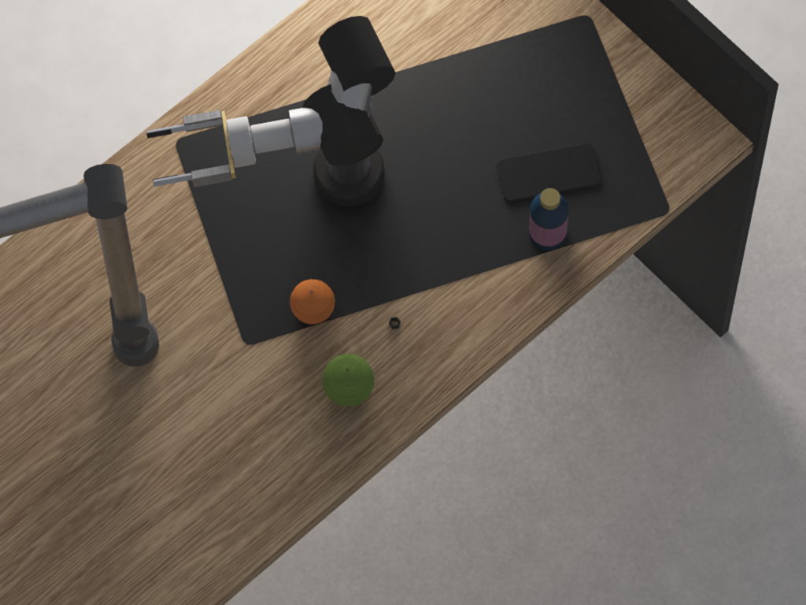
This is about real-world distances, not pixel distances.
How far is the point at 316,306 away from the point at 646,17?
702 millimetres

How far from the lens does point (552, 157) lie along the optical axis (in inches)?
195.51

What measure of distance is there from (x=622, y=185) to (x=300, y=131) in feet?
1.981

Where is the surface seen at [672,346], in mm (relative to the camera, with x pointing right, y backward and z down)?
(478, -5658, 78)

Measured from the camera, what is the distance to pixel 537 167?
4960 mm

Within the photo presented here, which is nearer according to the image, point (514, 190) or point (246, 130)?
point (246, 130)

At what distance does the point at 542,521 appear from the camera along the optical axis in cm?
552.7

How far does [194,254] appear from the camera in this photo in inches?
193.56

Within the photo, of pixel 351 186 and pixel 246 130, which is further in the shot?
pixel 351 186

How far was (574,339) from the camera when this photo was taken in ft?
18.587

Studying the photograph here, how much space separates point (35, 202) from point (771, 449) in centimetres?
171.0

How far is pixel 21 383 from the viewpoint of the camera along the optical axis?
4.833m

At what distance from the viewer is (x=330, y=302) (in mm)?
4829

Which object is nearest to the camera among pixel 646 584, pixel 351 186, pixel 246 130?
pixel 246 130

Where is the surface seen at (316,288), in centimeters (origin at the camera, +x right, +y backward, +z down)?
(-13.2, -482.2, -2.1)

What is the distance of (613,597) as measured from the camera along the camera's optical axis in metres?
5.470

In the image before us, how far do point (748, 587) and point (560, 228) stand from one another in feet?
3.075
